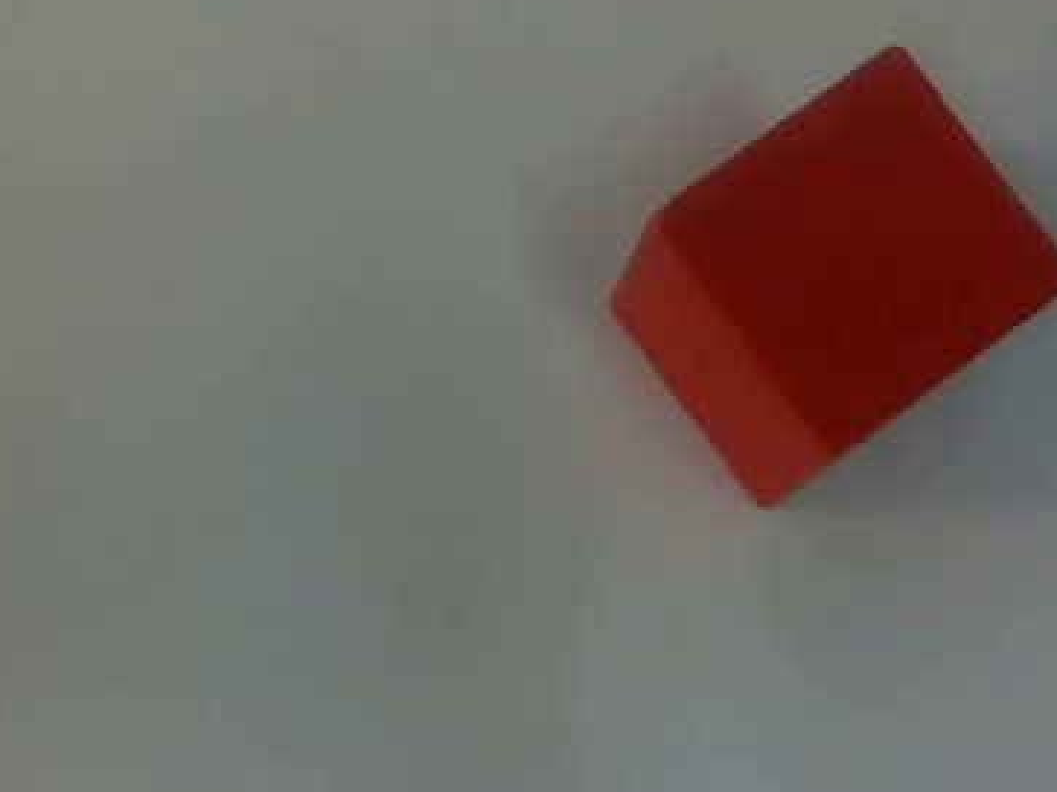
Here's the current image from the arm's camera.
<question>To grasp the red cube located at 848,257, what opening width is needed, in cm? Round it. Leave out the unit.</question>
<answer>6</answer>
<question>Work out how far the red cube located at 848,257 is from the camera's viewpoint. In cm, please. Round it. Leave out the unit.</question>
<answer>28</answer>
